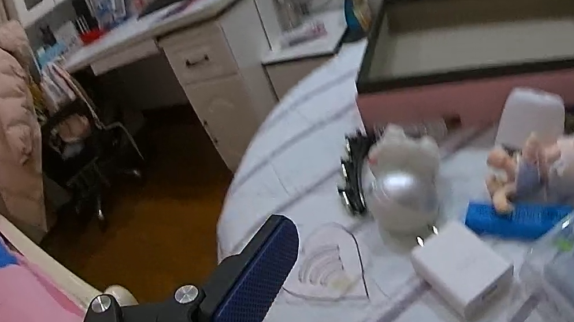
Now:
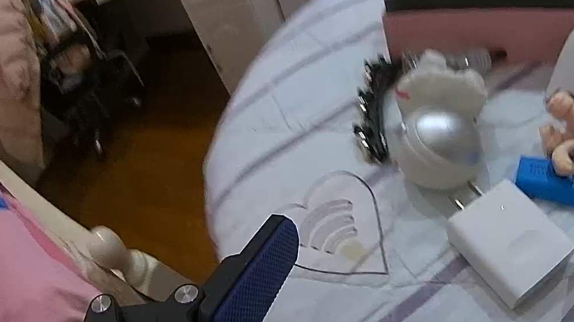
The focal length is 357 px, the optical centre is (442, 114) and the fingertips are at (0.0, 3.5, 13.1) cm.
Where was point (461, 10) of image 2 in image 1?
[419, 87]
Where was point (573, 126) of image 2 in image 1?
[510, 173]
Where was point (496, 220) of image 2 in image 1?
[446, 251]
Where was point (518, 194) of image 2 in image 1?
[466, 231]
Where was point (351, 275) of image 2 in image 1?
[340, 300]
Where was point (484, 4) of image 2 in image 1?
[438, 80]
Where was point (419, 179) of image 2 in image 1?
[389, 225]
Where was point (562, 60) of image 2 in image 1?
[503, 121]
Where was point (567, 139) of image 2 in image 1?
[505, 184]
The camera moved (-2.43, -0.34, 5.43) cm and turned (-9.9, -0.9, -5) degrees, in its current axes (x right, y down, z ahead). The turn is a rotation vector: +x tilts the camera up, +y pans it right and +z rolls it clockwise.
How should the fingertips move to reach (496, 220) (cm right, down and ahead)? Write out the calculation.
Match in image 1: (446, 251)
Lens distortion: too large to triangulate
Depth ≈ 15.6 cm
Right of the camera ≈ 2.5 cm
Down from the camera ≈ 4.8 cm
From the fingertips = (right, down, depth) - fingertips = (2.5, 4.8, 15.6) - (0.0, 3.5, 13.1) = (2.5, 1.3, 2.5) cm
Between the fingers? no
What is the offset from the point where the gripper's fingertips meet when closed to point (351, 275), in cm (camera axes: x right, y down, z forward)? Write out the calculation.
Match in image 1: (340, 300)
Lens distortion: too large to triangulate
Depth ≈ 15.8 cm
Right of the camera ≈ -4.4 cm
Down from the camera ≈ 7.9 cm
From the fingertips = (right, down, depth) - fingertips = (-4.4, 7.9, 15.8) - (0.0, 3.5, 13.1) = (-4.4, 4.4, 2.7) cm
Between the fingers? no
